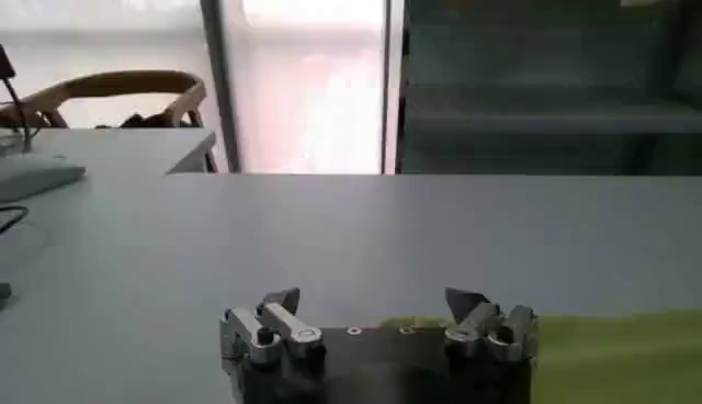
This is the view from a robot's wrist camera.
* **the spot at pixel (264, 171) distance from the spot at pixel (627, 362) (feet):** 5.3
* **the spot at pixel (154, 105) distance from the spot at pixel (52, 67) (feet):** 1.6
* **the spot at pixel (622, 157) distance from the spot at pixel (498, 60) (feet):** 2.0
